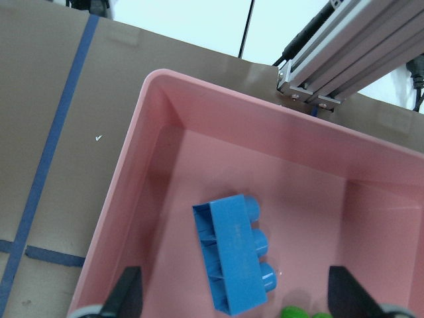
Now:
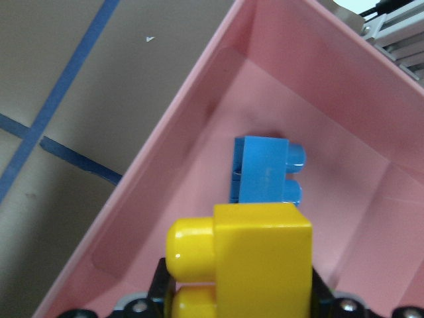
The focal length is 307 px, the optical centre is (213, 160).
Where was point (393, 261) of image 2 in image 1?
[383, 270]
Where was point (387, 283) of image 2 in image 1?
[385, 293]
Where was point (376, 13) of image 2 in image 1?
[285, 60]
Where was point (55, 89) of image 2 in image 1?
[29, 202]
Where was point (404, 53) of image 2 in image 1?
[317, 85]
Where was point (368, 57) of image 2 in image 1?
[266, 110]
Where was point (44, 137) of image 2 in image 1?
[28, 246]
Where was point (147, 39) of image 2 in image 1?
[96, 138]
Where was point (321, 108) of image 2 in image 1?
[265, 151]
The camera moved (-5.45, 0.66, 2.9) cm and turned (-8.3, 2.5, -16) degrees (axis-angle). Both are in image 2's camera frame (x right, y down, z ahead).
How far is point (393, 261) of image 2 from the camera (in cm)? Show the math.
In image 1: (383, 270)
Lens distortion: small
Without the rotation = (383, 270) rotated by (8.3, -2.5, 16) degrees = (330, 258)
Disparity in x = 330 - 393 = -63 px
Pixels from centre = 330 - 213 = 117 px
Depth = (focal length * move right - pixels from centre * move ahead) / disparity = (307 * (-5.45) - 117 * 2.9) / (-63) = (-1673.15 - 339.3) / (-63) = -2012.45 / (-63) = 31.9 cm
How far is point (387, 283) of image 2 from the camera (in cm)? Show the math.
In image 1: (385, 293)
Lens distortion: small
Without the rotation = (385, 293) rotated by (8.3, -2.5, 16) degrees = (325, 278)
Disparity in x = 325 - 387 = -62 px
Pixels from centre = 325 - 213 = 112 px
Depth = (focal length * move right - pixels from centre * move ahead) / disparity = (307 * (-5.45) - 112 * 2.9) / (-62) = (-1673.15 - 324.8) / (-62) = -1997.95 / (-62) = 32.2 cm
